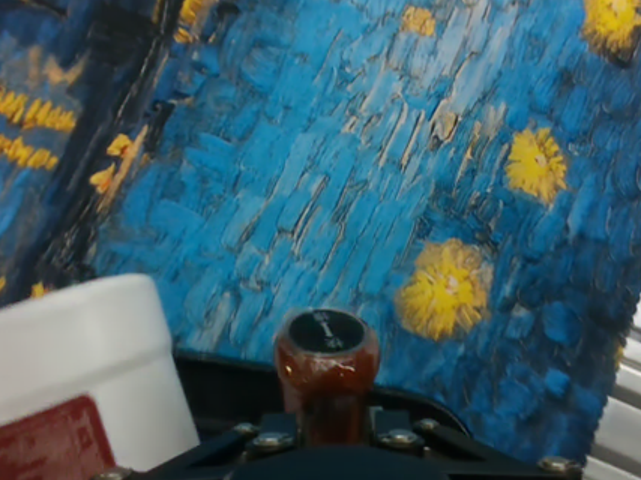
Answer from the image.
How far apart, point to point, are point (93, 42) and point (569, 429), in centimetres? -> 40.0 centimetres
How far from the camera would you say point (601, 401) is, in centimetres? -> 43.0 centimetres
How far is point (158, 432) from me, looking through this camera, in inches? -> 13.1 inches
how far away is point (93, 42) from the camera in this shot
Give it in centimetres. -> 45.8 centimetres
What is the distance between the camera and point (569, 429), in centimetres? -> 42.8 centimetres
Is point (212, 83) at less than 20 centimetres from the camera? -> No
